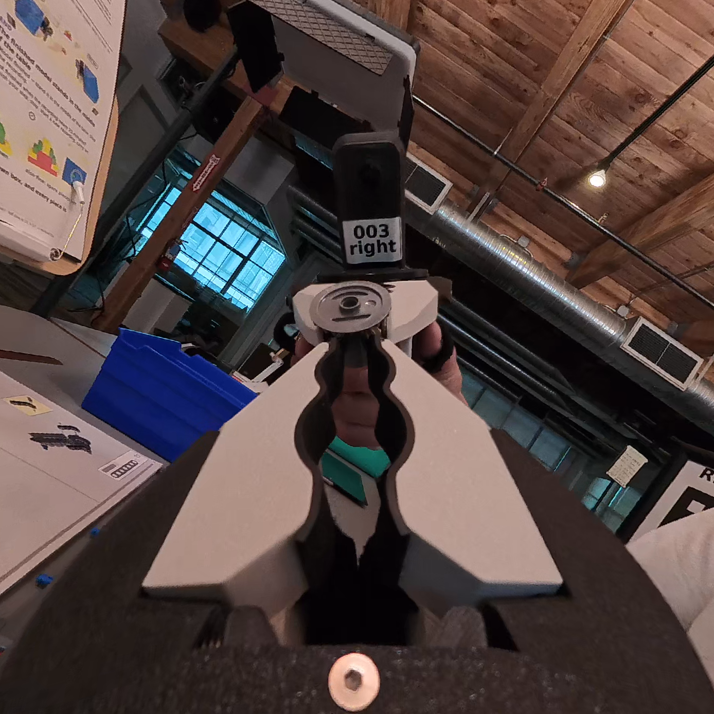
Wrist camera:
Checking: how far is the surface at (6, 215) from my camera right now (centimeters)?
38.0cm

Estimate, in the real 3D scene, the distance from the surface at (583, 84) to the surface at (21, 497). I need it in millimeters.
3615mm

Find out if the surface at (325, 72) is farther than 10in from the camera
yep

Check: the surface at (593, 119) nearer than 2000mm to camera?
nope

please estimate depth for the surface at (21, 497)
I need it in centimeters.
27.1cm

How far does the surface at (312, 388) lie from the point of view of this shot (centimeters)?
11.0cm

